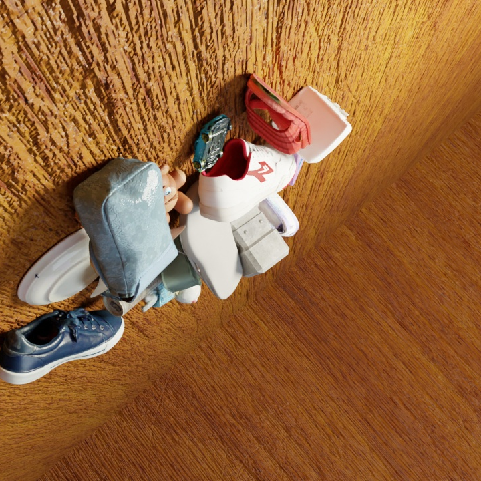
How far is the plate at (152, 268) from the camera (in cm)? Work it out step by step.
Edges: (90, 295), (179, 234)
Actual size across the view ≈ 17.2 cm
Size in pixels = √((179 − 90)² + (295 − 234)²) = 108 px
Focal length ≈ 610 px
Distance from the camera = focal length × actual size / size in pixels = 610 × 17.2 / 108 = 97.1 cm
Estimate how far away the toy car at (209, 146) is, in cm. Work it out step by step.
Edges: (220, 114), (200, 171)
Actual size across the view ≈ 9.0 cm
Size in pixels = √((220 − 200)² + (171 − 114)²) = 60 px
Distance from the camera = focal length × actual size / size in pixels = 610 × 9.0 / 60 = 91.5 cm
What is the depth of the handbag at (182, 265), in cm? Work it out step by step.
Edges: (175, 239), (199, 285)
Actual size across the view ≈ 10.3 cm
Size in pixels = √((199 − 175)² + (285 − 239)²) = 52 px
Distance from the camera = focal length × actual size / size in pixels = 610 × 10.3 / 52 = 120.8 cm
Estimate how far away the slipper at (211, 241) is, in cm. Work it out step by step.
Edges: (187, 192), (242, 277)
Actual size across the view ≈ 18.6 cm
Size in pixels = √((242 − 187)² + (277 − 192)²) = 101 px
Distance from the camera = focal length × actual size / size in pixels = 610 × 18.6 / 101 = 112.3 cm
